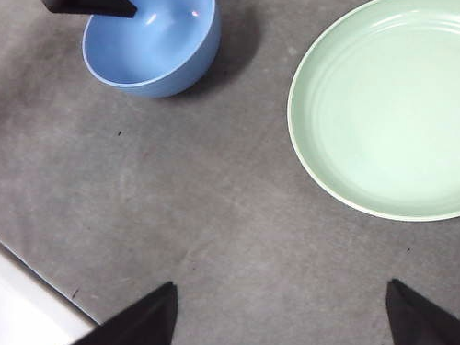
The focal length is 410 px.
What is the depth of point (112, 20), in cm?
41.3
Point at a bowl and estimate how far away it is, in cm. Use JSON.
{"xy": [155, 44], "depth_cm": 43.2}
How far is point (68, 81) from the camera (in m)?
0.46
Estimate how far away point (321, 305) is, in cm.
31.1
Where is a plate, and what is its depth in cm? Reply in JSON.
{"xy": [426, 99], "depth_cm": 33.8}
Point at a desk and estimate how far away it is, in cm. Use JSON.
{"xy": [256, 233], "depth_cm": 34.4}
